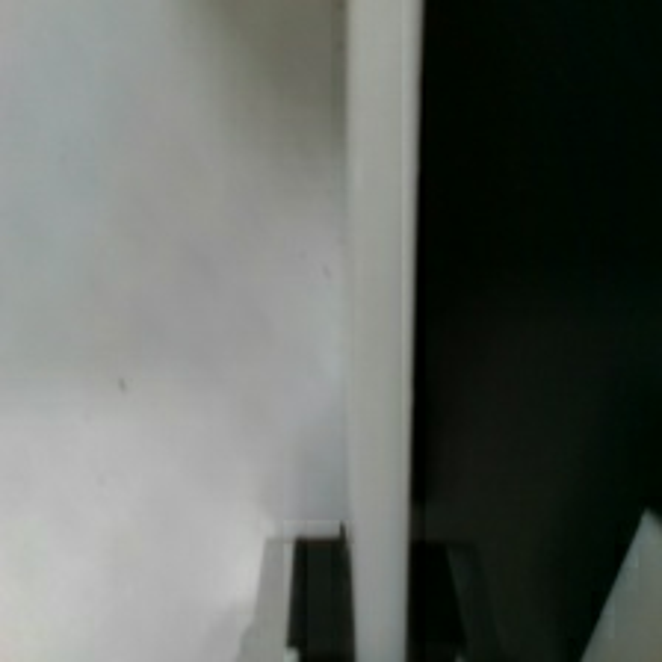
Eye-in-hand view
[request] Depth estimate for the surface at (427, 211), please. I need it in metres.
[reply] about 0.08 metres
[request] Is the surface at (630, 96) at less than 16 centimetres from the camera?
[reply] yes
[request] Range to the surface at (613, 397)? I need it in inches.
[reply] about 4 inches
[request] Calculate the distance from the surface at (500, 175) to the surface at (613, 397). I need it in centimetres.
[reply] about 4 centimetres
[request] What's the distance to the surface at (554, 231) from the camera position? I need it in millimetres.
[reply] about 84 millimetres
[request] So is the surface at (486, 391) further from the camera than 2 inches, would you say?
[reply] yes
